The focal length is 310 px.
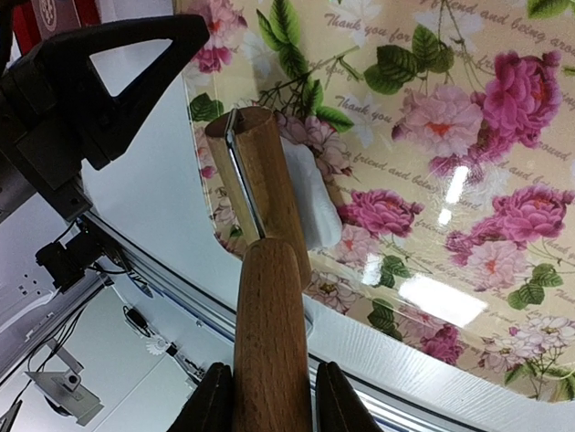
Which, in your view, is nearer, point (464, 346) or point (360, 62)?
point (360, 62)

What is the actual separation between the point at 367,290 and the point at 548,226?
0.122 meters

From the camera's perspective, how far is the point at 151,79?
132mm

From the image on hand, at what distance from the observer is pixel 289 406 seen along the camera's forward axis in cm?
7.6

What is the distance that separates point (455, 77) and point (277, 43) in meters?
0.078

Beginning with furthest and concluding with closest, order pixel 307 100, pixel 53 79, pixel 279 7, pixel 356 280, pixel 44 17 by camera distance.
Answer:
pixel 44 17 → pixel 356 280 → pixel 307 100 → pixel 279 7 → pixel 53 79

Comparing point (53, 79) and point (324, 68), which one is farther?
point (324, 68)

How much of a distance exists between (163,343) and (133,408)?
1063 mm

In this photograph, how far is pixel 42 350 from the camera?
2.036 ft

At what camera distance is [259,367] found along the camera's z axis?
0.085m

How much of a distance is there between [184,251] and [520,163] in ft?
1.073

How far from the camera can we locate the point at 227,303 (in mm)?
367

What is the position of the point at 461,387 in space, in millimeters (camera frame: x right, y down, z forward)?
(147, 143, 210)

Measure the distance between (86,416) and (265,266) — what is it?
2.741 feet

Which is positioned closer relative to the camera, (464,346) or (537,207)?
(537,207)

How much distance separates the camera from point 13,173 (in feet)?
0.331

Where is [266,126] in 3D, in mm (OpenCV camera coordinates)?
(-8, -35, 121)

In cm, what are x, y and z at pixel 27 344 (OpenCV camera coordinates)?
(-66.1, 33.0, 56.5)

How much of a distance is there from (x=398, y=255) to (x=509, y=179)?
0.249ft

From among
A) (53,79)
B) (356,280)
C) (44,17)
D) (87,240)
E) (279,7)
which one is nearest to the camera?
(53,79)

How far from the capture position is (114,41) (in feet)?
0.351

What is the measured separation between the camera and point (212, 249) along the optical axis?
0.974 feet

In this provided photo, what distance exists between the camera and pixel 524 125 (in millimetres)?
91
